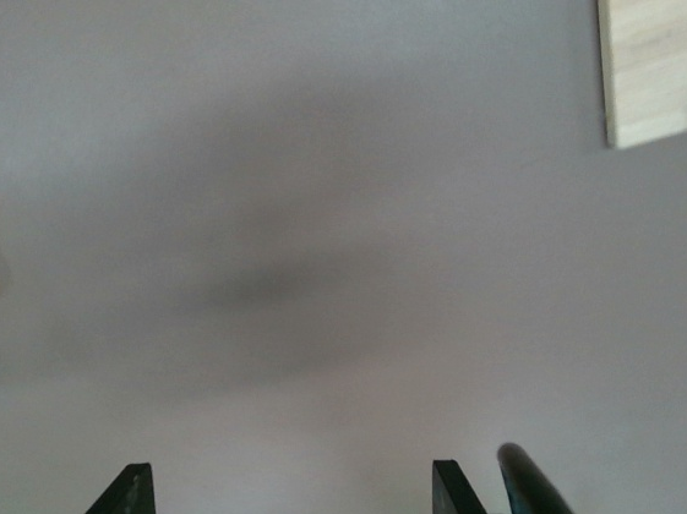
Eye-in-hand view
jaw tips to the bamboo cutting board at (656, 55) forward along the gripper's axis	18 cm
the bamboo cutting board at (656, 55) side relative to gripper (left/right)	Right
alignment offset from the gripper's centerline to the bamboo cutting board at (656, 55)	Right 24 cm and up 20 cm
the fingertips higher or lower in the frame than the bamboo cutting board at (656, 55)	Lower
